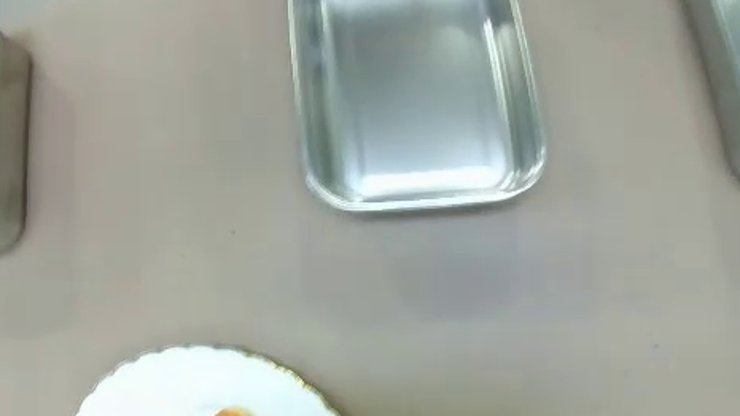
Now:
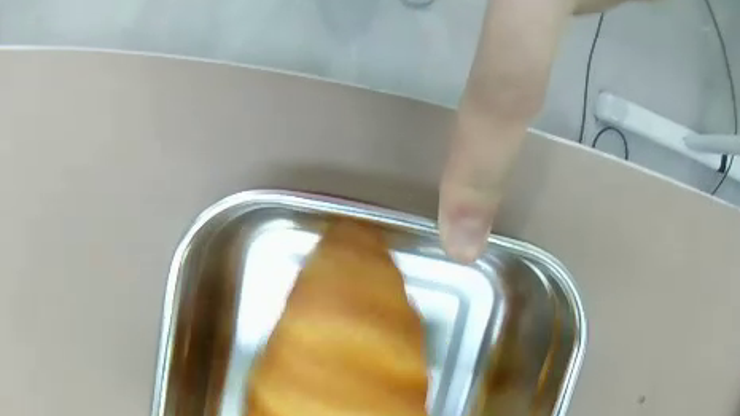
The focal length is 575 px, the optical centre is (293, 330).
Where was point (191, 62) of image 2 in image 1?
out of view
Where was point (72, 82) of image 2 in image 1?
out of view
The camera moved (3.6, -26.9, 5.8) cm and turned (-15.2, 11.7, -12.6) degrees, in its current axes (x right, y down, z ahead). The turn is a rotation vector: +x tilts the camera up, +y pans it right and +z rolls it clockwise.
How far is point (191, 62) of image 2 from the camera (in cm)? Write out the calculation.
Match in image 1: out of view, so can't triangulate
Depth ≈ 19.7 cm
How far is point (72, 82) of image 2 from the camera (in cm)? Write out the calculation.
Match in image 1: out of view, so can't triangulate
Depth ≈ 20.0 cm
